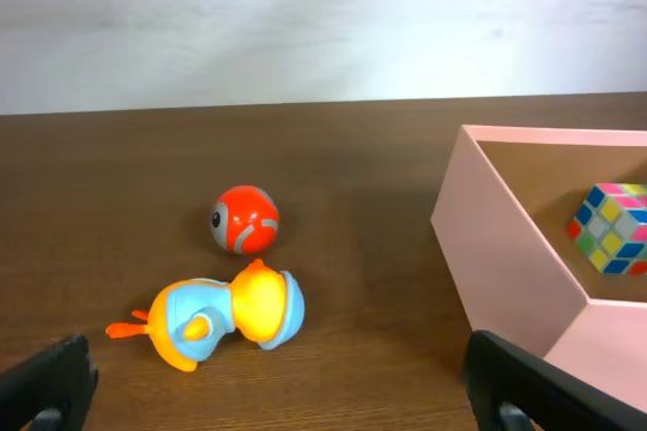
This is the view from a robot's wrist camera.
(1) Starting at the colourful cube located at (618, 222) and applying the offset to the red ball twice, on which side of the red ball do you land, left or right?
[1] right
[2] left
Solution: [2] left
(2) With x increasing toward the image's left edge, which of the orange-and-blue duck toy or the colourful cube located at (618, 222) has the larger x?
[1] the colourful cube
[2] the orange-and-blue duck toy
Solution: [2] the orange-and-blue duck toy
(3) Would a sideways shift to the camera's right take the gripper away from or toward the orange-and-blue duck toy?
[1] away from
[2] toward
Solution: [1] away from
